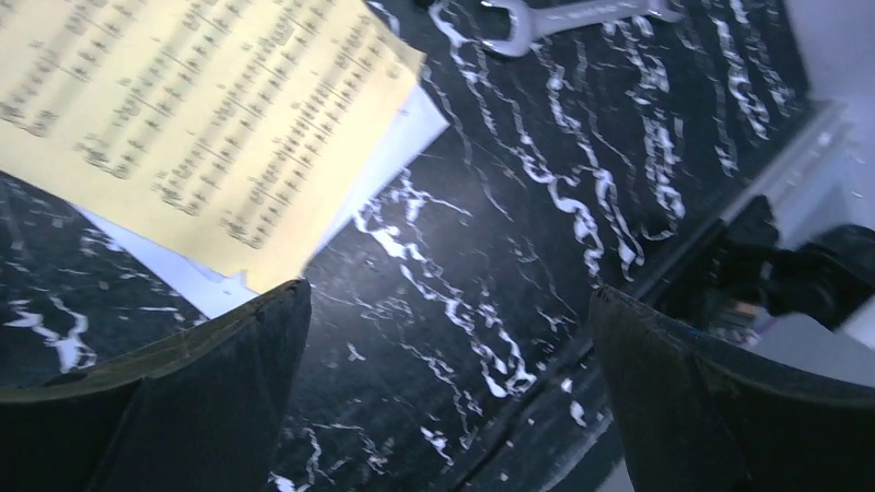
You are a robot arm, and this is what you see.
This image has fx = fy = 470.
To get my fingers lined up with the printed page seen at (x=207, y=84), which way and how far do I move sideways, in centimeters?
14.7 centimeters left

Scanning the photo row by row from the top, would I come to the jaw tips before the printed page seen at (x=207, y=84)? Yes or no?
no

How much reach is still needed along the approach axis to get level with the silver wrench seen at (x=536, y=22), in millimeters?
around 290 millimeters

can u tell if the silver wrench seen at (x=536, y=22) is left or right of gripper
right

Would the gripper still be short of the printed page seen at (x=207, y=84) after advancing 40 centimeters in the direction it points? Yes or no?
no

